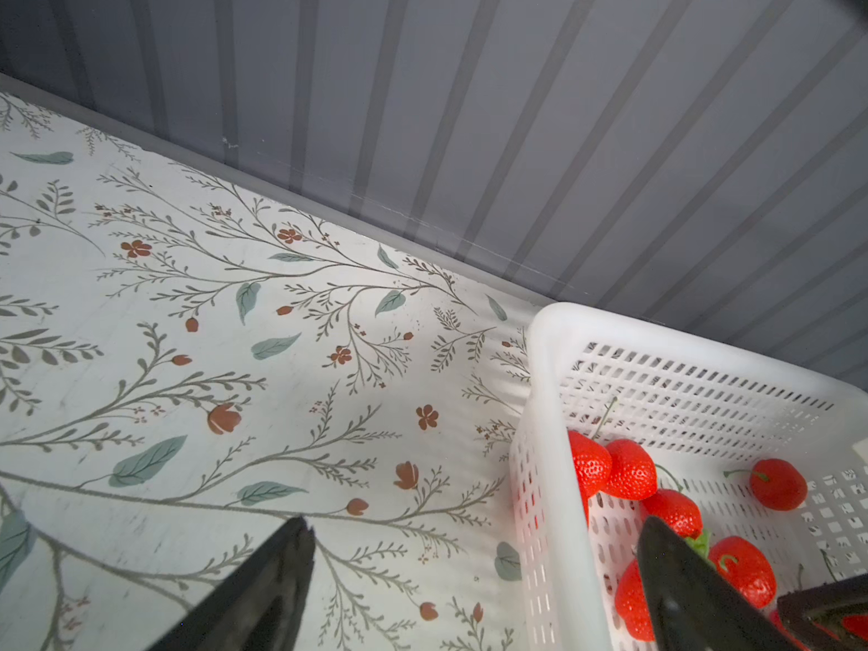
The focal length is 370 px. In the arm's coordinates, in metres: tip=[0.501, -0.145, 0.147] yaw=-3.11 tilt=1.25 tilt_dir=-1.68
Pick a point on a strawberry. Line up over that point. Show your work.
Strawberry: at (744, 567)
Going straight down, the gripper lands at: (368, 612)
Error right in the image ≈ 0.227 m
Error up in the image ≈ 0.028 m
Image right, in the arm's axes = (cos(yaw), sin(yaw)) = (cos(-3.11), sin(-3.11)) = (-1.000, -0.032)
Image up, in the arm's axes = (-sin(yaw), cos(yaw)) = (0.032, -1.000)
Move = error right * image right + error up * image up = 0.227 * (-1.000, -0.032) + 0.028 * (0.032, -1.000) = (-0.226, -0.035) m
Target = tip + move = (0.501, -0.145) + (-0.226, -0.035) = (0.275, -0.180) m
Length of the move = sqrt((-0.226)^2 + (-0.035)^2) = 0.229 m
Lined up before moving (within 0.02 m)? 0.229 >= 0.02, so no
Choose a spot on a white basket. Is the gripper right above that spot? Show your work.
White basket: at (714, 405)
Going straight down, the gripper lands at: (368, 612)
Error right in the image ≈ 0.220 m
Error up in the image ≈ 0.119 m
Image right, in the arm's axes = (cos(yaw), sin(yaw)) = (cos(-3.11), sin(-3.11)) = (-1.000, -0.032)
Image up, in the arm's axes = (-sin(yaw), cos(yaw)) = (0.032, -1.000)
Move = error right * image right + error up * image up = 0.220 * (-1.000, -0.032) + 0.119 * (0.032, -1.000) = (-0.216, -0.126) m
Target = tip + move = (0.501, -0.145) + (-0.216, -0.126) = (0.285, -0.271) m
Length of the move = sqrt((-0.216)^2 + (-0.126)^2) = 0.250 m
Lined up (within 0.02 m)? 0.250 >= 0.02, so no
